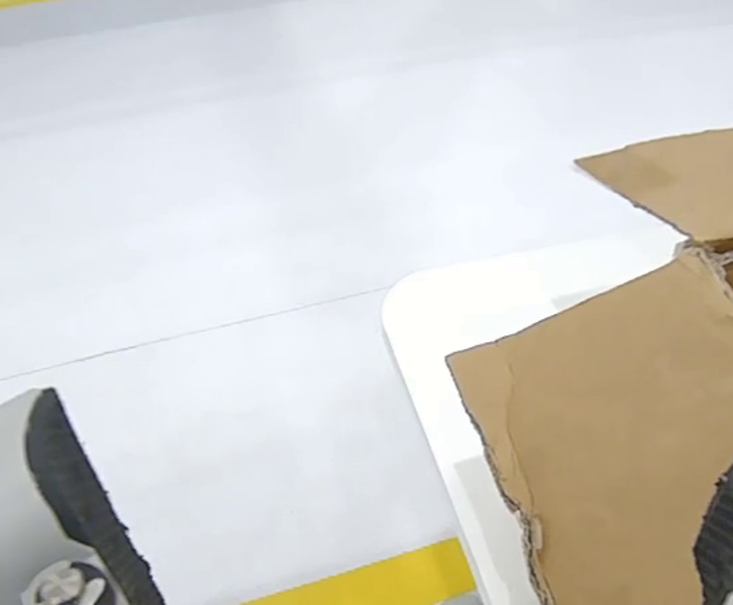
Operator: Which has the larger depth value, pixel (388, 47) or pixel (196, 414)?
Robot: pixel (388, 47)
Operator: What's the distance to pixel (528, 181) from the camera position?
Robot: 1698 millimetres
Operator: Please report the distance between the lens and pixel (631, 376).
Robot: 260 millimetres
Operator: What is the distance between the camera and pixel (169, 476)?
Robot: 1130 millimetres
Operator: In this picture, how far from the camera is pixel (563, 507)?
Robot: 236 millimetres
